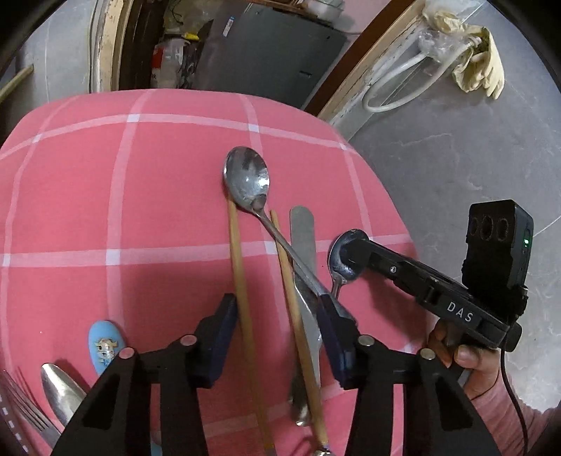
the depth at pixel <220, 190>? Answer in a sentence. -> Relative to the camera, pixel <220, 190> sits at a depth of 0.139 m.
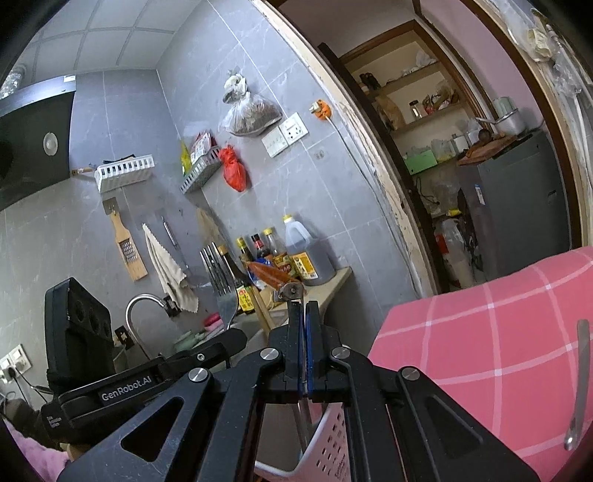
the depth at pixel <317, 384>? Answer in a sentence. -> Relative to the camera, pixel <317, 384> sits at a depth of 0.065 m.
